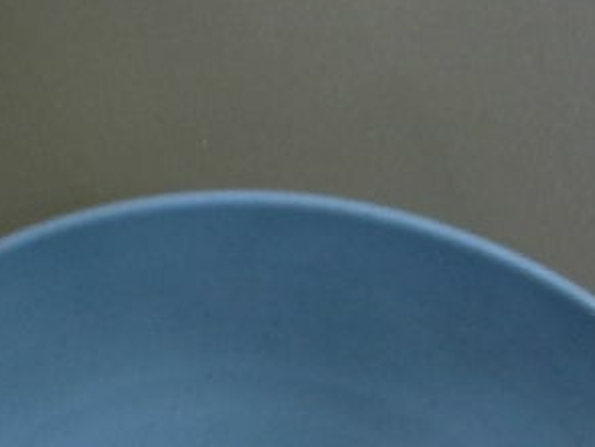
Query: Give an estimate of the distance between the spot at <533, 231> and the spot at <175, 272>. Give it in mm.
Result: About 78 millimetres
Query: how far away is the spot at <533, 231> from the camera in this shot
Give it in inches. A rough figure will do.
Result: About 8 inches
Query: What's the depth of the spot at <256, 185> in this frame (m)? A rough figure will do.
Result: About 0.21 metres
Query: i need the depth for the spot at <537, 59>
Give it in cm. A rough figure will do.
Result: About 21 centimetres
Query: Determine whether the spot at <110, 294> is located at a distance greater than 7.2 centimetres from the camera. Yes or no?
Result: Yes
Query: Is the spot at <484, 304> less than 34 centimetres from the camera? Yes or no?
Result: Yes
